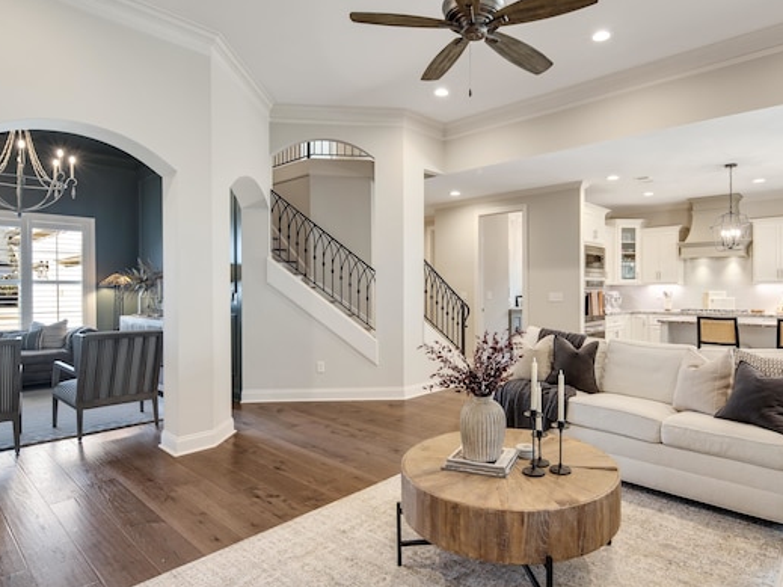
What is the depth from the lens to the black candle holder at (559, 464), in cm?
229.5
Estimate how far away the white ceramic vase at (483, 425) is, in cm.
232.4
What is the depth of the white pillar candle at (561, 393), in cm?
223.2
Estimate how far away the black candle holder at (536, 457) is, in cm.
233.4
